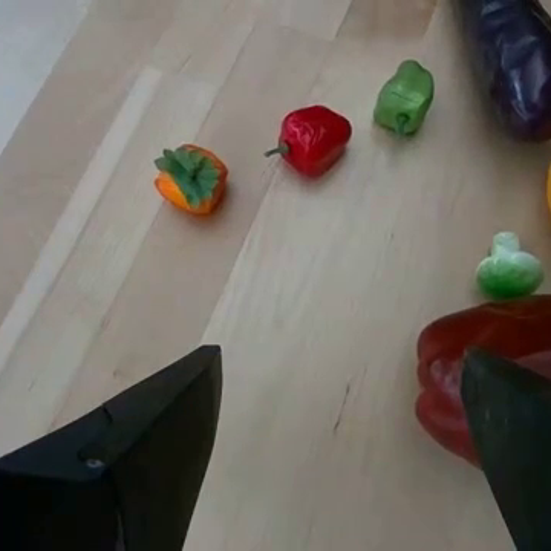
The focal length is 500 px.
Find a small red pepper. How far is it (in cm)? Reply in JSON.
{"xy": [316, 129], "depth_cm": 24.2}
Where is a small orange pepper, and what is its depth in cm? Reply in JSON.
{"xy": [190, 182], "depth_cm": 23.4}
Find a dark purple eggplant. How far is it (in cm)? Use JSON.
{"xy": [522, 58], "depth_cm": 23.6}
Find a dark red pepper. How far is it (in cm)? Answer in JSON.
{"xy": [550, 331], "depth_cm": 17.8}
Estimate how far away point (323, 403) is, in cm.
23.3
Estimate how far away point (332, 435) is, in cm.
22.9
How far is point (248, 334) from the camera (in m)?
0.241
